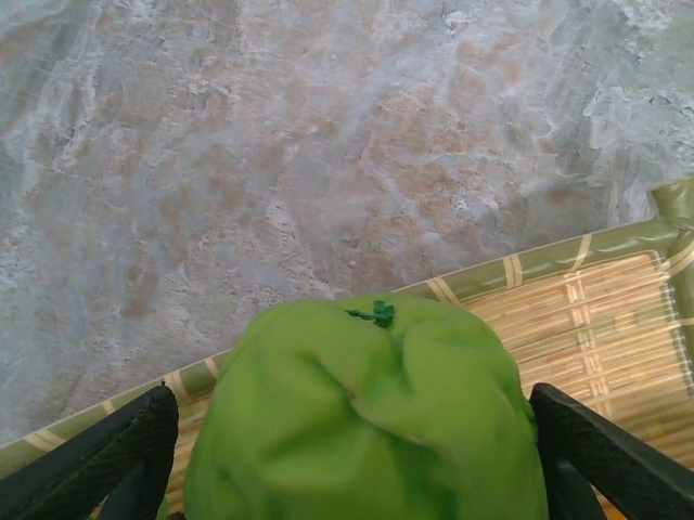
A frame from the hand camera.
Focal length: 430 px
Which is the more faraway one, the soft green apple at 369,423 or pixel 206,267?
pixel 206,267
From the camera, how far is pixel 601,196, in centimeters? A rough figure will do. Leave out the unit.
14
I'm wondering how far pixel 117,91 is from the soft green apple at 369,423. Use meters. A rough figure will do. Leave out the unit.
0.13
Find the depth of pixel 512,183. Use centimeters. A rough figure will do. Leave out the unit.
14
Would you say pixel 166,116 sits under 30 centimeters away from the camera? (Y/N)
Y
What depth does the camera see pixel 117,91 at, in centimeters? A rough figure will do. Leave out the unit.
14
